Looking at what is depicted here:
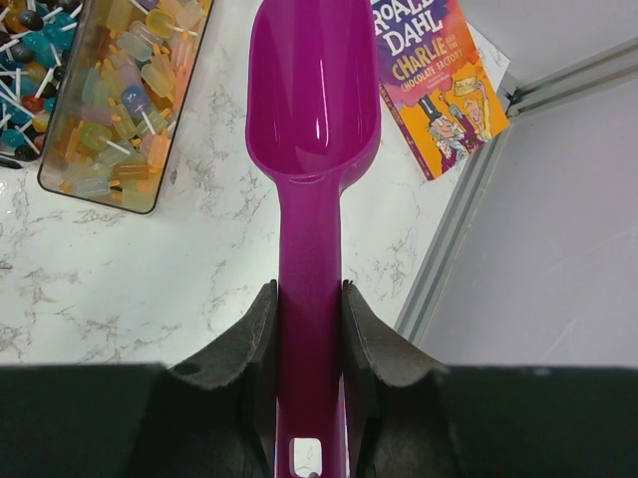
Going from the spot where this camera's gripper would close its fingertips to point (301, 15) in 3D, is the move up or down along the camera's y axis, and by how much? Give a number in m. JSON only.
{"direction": "up", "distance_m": 0.125}

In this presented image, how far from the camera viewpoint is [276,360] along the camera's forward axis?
0.367 feet

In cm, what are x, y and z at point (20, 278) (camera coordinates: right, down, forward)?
(-24.1, 3.1, 31.4)

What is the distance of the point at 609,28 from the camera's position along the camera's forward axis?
1.323 ft

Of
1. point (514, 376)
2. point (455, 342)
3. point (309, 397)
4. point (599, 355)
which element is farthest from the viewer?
point (455, 342)

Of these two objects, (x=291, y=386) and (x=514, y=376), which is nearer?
(x=514, y=376)

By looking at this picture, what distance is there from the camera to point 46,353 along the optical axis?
32.0 cm

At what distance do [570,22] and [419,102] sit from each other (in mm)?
179

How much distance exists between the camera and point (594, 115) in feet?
1.408

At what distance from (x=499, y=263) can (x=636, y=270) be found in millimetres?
144

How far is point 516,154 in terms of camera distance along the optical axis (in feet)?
1.683

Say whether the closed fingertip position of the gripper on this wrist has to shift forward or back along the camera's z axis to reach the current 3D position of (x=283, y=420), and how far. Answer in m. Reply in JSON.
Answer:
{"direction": "back", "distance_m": 0.029}

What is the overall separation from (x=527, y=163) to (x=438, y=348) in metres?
0.257

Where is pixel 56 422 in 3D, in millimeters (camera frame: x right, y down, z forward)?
(-21, 14, 31)

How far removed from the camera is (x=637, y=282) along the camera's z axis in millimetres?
312

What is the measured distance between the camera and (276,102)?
175 millimetres

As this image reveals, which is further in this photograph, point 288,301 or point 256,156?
point 256,156

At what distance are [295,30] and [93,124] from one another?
0.222 m

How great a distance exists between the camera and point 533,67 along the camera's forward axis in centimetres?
49.1

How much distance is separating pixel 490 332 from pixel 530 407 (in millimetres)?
430

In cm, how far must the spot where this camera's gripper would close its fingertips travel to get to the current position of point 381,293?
29.4

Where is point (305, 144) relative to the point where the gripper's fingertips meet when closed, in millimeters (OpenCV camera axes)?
(-3, -63, 23)

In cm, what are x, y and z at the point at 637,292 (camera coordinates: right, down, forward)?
(25.7, 4.2, 30.9)

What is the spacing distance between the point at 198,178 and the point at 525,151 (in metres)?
0.408

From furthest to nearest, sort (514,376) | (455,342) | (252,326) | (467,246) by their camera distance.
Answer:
(467,246) > (455,342) > (252,326) > (514,376)

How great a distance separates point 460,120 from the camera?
1.478ft
